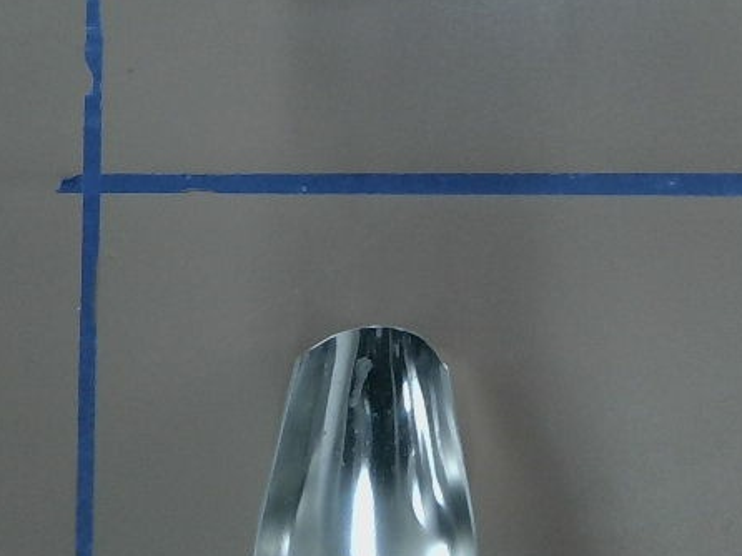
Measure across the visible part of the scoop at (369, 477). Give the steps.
True size ≈ 8.8 cm
Edges: (270, 477), (464, 477)
Size in the image = 464 - 270 = 194 px
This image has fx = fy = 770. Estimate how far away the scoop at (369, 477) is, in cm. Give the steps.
Depth = focal length × true size / size in the image = 770 × 8.8 / 194 = 34.9 cm
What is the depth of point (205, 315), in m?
0.383
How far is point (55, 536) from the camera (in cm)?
39.7
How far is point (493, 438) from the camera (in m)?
0.359
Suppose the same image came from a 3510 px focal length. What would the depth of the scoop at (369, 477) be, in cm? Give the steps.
Depth = focal length × true size / size in the image = 3510 × 8.8 / 194 = 159.2 cm
